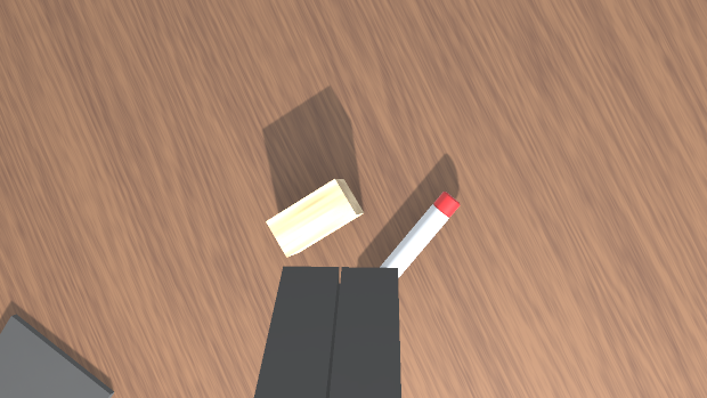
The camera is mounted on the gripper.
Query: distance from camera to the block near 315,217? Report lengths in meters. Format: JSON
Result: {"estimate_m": 0.450}
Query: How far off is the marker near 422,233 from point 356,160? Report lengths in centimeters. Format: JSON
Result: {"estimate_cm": 7.4}
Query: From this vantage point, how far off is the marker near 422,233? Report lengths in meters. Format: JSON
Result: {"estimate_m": 0.454}
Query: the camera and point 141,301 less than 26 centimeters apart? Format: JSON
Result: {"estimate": false}
